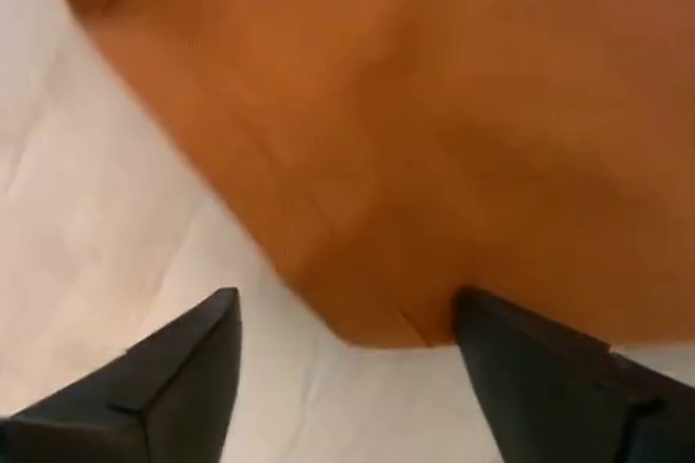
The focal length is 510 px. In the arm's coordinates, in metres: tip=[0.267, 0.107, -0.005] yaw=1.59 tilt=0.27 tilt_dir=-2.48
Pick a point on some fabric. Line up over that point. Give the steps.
Fabric: at (490, 117)
Going straight down, the gripper lands at: (351, 320)
Error right in the image ~ 0.027 m
Error up in the image ~ 0.042 m
Image right, in the arm's axes = (cos(yaw), sin(yaw)) = (cos(1.59), sin(1.59)) = (-0.019, 1.000)
Image up, in the arm's axes = (-sin(yaw), cos(yaw)) = (-1.000, -0.019)
Move = error right * image right + error up * image up = 0.027 * (-0.019, 1.000) + 0.042 * (-1.000, -0.019) = (-0.043, 0.026) m
Goal = tip + move = (0.267, 0.107) + (-0.043, 0.026) = (0.224, 0.133) m
Length of the move = sqrt((-0.043)**2 + 0.026**2) = 0.050 m
Lined up before the move (within 0.02 m)? 0.050 >= 0.02, so no
